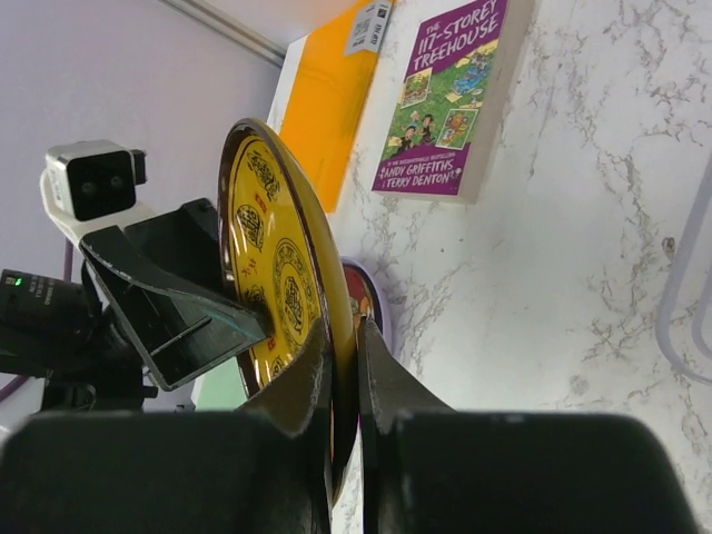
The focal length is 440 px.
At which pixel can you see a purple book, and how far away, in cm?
(445,100), 42.3 cm

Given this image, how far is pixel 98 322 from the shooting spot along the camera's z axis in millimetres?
303

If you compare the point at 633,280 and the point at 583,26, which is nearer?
the point at 633,280

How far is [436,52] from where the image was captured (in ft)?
1.48

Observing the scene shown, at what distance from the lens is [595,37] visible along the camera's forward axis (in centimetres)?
34.3

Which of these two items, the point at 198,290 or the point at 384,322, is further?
the point at 384,322

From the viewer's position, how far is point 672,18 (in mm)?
302

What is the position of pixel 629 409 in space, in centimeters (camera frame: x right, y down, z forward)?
(17.3, 8.9, 27.0)

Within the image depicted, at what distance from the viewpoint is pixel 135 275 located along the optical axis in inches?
9.06

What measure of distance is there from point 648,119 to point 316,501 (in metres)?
0.34

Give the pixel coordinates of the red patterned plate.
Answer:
(358, 306)

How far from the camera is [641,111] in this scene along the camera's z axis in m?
0.30

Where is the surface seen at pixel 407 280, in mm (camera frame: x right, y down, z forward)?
(55, 13, 446)

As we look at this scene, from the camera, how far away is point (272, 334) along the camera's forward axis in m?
0.21

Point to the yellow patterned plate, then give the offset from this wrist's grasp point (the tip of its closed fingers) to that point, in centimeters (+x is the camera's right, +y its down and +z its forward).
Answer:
(284, 289), offset (-2.8, -1.1, 4.0)

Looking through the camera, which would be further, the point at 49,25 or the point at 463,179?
the point at 49,25

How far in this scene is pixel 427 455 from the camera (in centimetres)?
3.7

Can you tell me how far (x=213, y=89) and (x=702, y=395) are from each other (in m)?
0.84

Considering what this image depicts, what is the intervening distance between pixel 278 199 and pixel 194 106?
72.5cm

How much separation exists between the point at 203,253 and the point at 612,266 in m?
0.27
